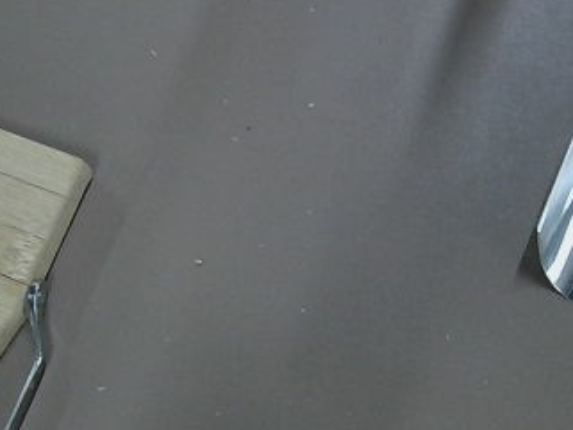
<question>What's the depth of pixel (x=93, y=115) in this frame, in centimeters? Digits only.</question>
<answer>43.0</answer>
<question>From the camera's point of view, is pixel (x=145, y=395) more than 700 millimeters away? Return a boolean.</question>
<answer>false</answer>
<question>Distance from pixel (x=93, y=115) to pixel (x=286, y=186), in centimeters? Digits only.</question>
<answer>10.5</answer>
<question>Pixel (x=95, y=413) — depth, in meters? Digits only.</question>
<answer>0.388</answer>
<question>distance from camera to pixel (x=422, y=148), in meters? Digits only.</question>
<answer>0.409</answer>
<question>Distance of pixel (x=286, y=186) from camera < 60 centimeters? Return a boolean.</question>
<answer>true</answer>
